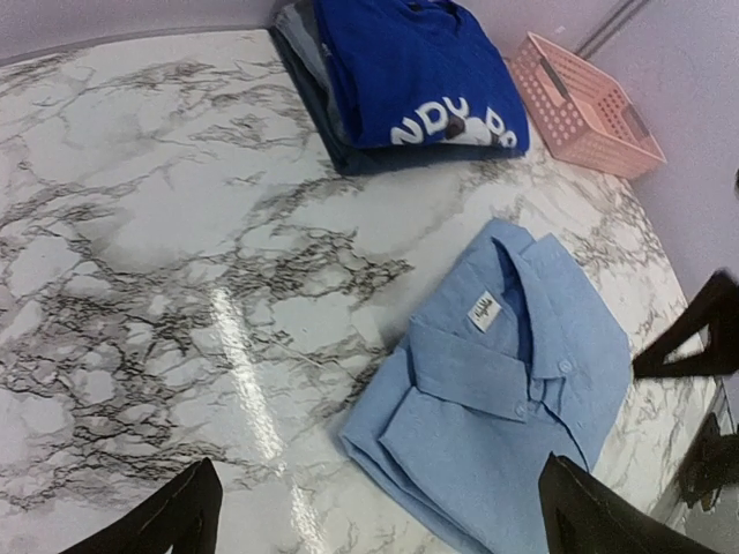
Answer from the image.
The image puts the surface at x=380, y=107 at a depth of twenty-nine centimetres.
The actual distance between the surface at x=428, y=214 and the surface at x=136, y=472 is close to thirty-one centimetres.
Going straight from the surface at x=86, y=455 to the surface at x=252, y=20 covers forty-five centimetres.
